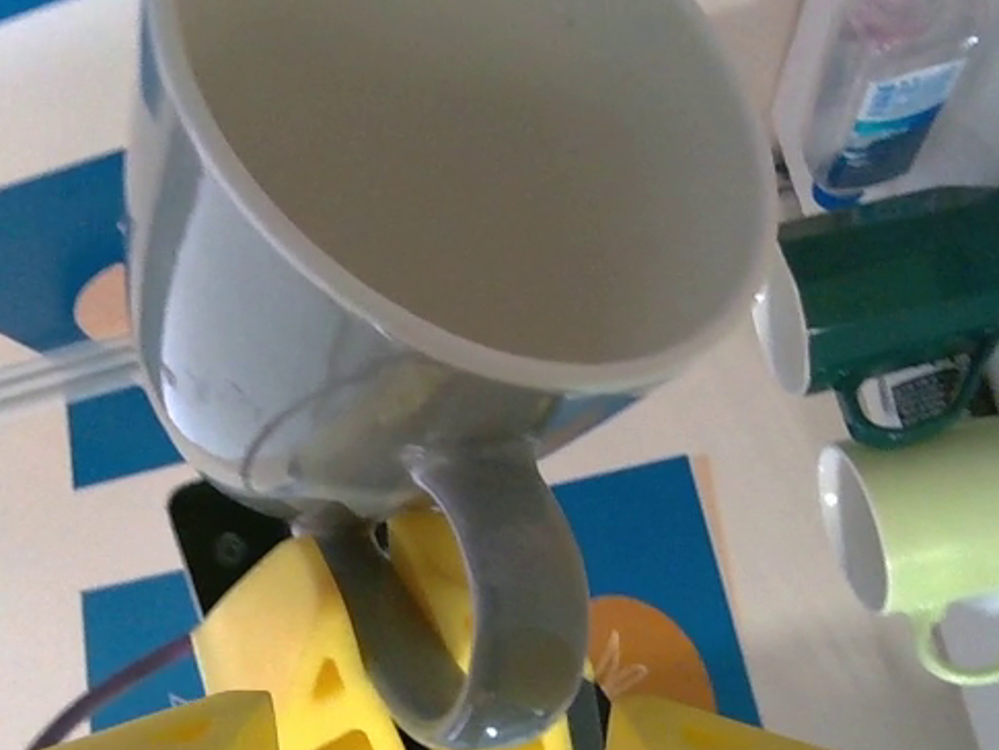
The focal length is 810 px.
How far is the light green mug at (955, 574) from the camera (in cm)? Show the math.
Actual size: about 11.3 cm
Edge pixels: (955, 428), (955, 685)
Apparent size = 685 - 428 = 257 px
Depth = focal length * actual size / apparent size = 810 * 11.3 / 257 = 35.6 cm
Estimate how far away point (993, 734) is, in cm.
52.6
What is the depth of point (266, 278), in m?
0.08
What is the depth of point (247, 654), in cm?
12.3
